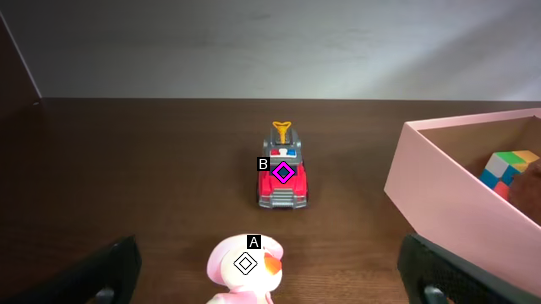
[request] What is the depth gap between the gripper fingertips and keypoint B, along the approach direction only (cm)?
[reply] 21 centimeters.
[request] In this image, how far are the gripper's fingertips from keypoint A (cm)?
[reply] 15 centimeters.
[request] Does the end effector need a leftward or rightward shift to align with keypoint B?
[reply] Right.
